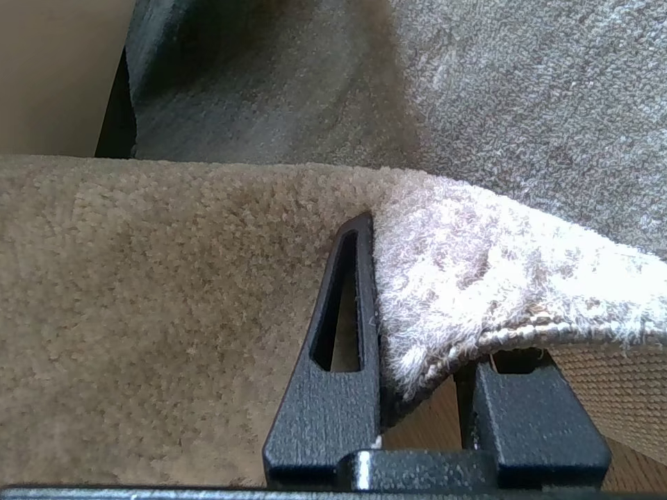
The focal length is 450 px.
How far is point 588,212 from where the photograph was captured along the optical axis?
228 millimetres

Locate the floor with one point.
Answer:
(430,423)

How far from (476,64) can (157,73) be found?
518 mm

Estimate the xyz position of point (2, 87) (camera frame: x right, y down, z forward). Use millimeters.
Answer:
(-187, -93, 272)

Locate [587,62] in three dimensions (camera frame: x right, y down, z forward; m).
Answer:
(0.130, -0.097, 0.217)

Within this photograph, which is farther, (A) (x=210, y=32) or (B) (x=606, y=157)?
(A) (x=210, y=32)

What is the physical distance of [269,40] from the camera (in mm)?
428

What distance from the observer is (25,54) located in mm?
265

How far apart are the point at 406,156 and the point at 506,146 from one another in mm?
81

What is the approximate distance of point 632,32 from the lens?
200mm

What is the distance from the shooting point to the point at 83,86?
0.299 metres

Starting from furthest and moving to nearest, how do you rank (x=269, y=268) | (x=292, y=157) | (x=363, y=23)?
(x=292, y=157)
(x=363, y=23)
(x=269, y=268)

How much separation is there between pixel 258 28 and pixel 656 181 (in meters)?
0.375

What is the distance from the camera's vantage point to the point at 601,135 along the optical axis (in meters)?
0.217

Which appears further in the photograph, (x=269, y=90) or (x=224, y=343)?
(x=269, y=90)

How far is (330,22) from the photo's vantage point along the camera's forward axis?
0.361 m

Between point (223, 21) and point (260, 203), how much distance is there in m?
0.400

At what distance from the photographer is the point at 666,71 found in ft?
0.629
